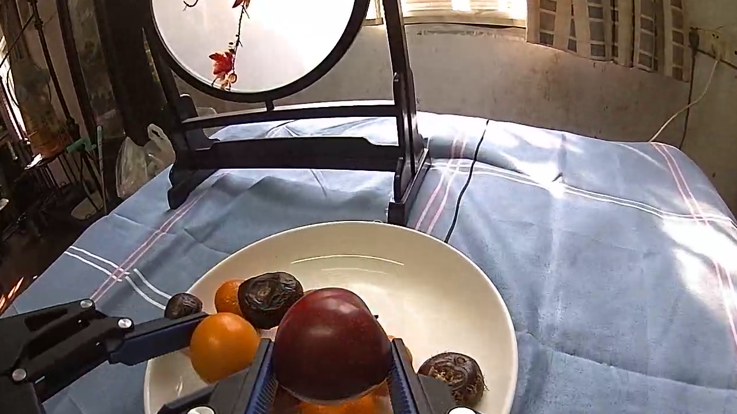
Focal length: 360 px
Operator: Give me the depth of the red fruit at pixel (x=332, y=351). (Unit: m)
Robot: 0.101 m
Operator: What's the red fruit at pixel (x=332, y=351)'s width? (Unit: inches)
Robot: 1.4 in
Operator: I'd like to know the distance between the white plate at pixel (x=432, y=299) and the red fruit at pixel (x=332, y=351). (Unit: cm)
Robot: 18.2 cm
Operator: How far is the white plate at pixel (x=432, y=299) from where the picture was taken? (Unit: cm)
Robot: 26.6 cm
